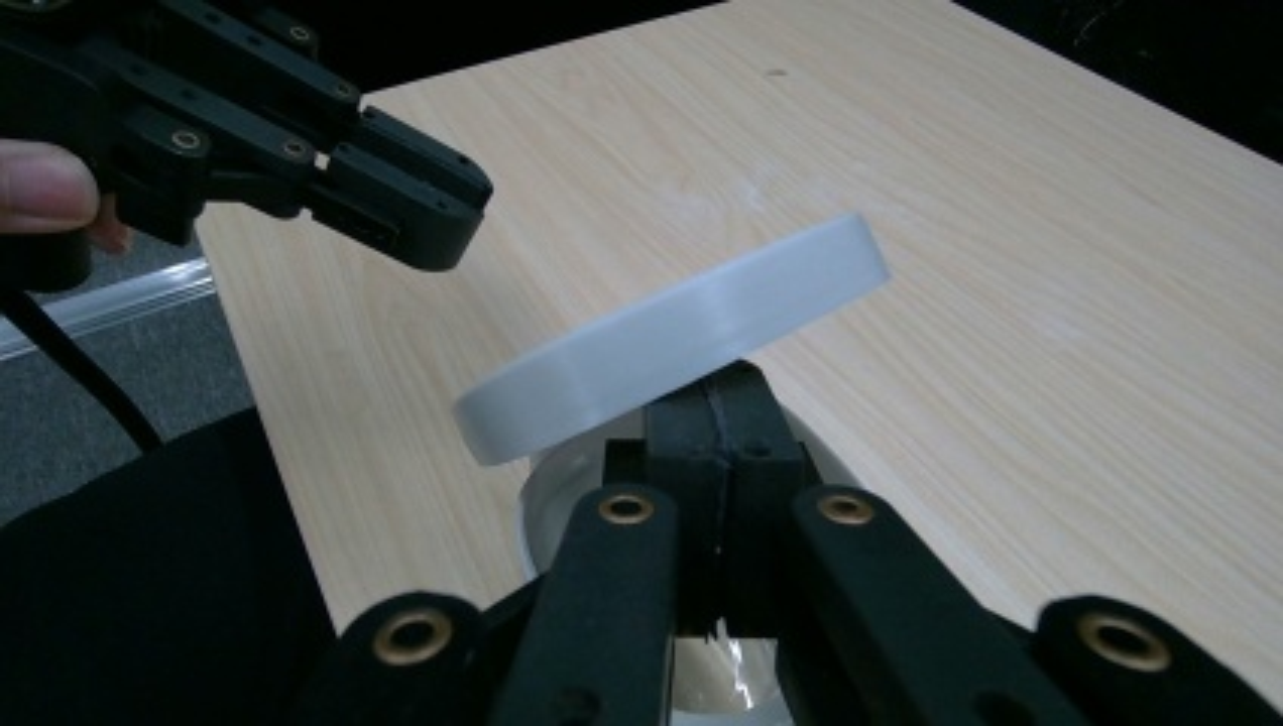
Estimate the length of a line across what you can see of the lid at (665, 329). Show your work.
Actual span ≈ 1.3 cm
Edges: (650, 297), (688, 379)
Span in the image = √((688 - 650)² + (379 - 297)²) = 90 px
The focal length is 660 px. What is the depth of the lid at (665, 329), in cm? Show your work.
Distance = focal length × actual span / span in the image = 660 × 1.3 / 90 = 9.5 cm
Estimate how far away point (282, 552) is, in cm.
28.1
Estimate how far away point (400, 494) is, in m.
0.25
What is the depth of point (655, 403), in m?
0.09
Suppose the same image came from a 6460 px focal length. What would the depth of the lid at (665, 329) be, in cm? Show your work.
Distance = focal length × actual span / span in the image = 6460 × 1.3 / 90 = 93.3 cm
